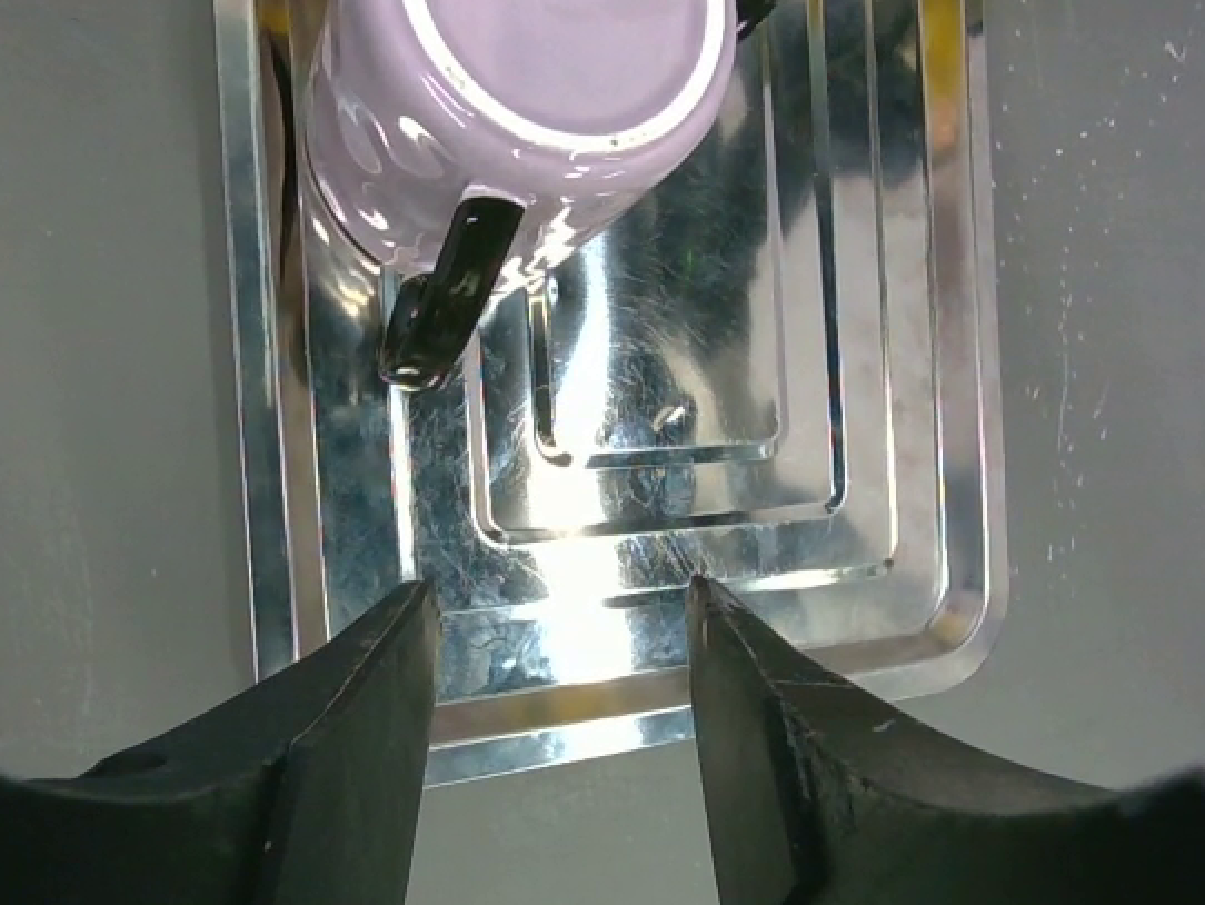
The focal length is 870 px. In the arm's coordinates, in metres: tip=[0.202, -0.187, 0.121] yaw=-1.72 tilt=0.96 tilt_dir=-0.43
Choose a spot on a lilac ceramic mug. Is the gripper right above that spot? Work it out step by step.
Lilac ceramic mug: pixel (505, 98)
Where the gripper would land: (423, 571)
Offset right in the picture ≈ -0.004 m
Offset up in the picture ≈ 0.095 m
Picture right, in the arm's axes = (cos(yaw), sin(yaw)) = (cos(-1.72), sin(-1.72)) = (-0.149, -0.989)
Picture up, in the arm's axes = (-sin(yaw), cos(yaw)) = (0.989, -0.149)
Move = offset right * picture right + offset up * picture up = -0.004 * (-0.149, -0.989) + 0.095 * (0.989, -0.149) = (0.095, -0.010) m
New position = tip + move = (0.202, -0.187) + (0.095, -0.010) = (0.297, -0.197) m
Distance to move = sqrt(0.095^2 + (-0.010)^2) = 0.096 m
Lined up (within 0.02 m)? 0.096 >= 0.02, so no
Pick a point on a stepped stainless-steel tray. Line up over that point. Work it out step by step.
Stepped stainless-steel tray: pixel (748, 390)
Where the gripper would land: (423, 571)
Offset right in the picture ≈ 0.108 m
Offset up in the picture ≈ 0.058 m
Picture right, in the arm's axes = (cos(yaw), sin(yaw)) = (cos(-1.72), sin(-1.72)) = (-0.149, -0.989)
Picture up, in the arm's axes = (-sin(yaw), cos(yaw)) = (0.989, -0.149)
Move = offset right * picture right + offset up * picture up = 0.108 * (-0.149, -0.989) + 0.058 * (0.989, -0.149) = (0.041, -0.115) m
New position = tip + move = (0.202, -0.187) + (0.041, -0.115) = (0.243, -0.302) m
Distance to move = sqrt(0.041^2 + (-0.115)^2) = 0.122 m
Lined up before moving (within 0.02 m)? 0.122 >= 0.02, so no
